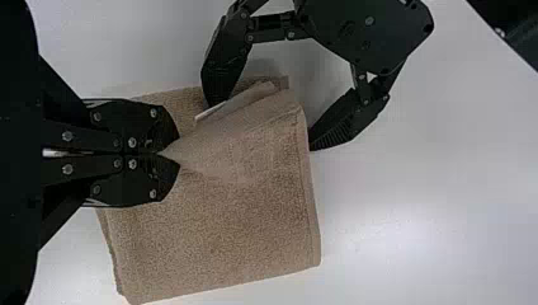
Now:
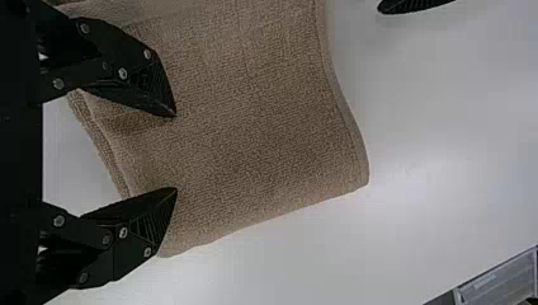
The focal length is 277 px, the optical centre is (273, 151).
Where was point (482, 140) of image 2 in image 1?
[417, 226]
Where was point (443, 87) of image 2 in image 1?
[388, 172]
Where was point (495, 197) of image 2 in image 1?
[421, 280]
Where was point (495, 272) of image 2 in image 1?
out of view
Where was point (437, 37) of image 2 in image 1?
[390, 129]
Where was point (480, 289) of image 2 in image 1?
out of view
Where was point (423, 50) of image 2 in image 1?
[375, 137]
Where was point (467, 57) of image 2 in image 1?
[415, 152]
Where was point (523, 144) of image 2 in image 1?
[455, 238]
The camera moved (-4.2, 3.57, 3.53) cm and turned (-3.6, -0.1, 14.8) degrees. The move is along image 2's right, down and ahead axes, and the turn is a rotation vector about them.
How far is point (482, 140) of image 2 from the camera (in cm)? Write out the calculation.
In image 1: (417, 226)
Lens distortion: small
Corrected for the turn = (417, 226) rotated by (3.6, 0.1, -14.8) degrees = (428, 169)
Disparity in x = 428 - 482 = -54 px
Pixels from centre = 428 - 273 = 155 px
Depth = (focal length * move right - pixels from centre * move ahead) / disparity = (277 * (-4.2) - 155 * 3.53) / (-54) = (-1163.4 - 547.15) / (-54) = -1710.55 / (-54) = 31.7 cm
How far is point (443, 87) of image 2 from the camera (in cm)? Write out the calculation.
In image 1: (388, 172)
Lens distortion: small
Corrected for the turn = (388, 172) rotated by (3.6, 0.1, -14.8) degrees = (388, 125)
Disparity in x = 388 - 443 = -55 px
Pixels from centre = 388 - 273 = 115 px
Depth = (focal length * move right - pixels from centre * move ahead) / disparity = (277 * (-4.2) - 115 * 3.53) / (-55) = (-1163.4 - 405.95) / (-55) = -1569.35 / (-55) = 28.5 cm
